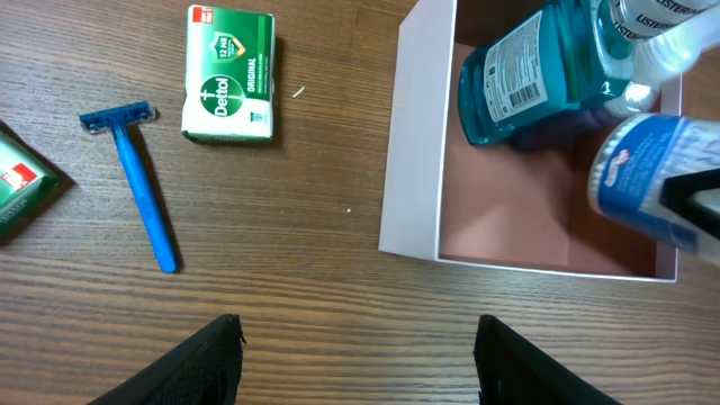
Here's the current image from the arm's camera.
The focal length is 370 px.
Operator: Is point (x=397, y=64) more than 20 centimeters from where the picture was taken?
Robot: Yes.
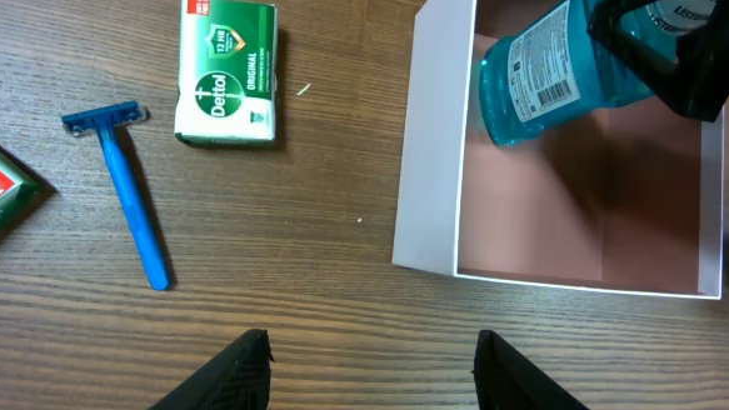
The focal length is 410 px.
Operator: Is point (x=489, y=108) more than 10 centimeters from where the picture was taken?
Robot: Yes.
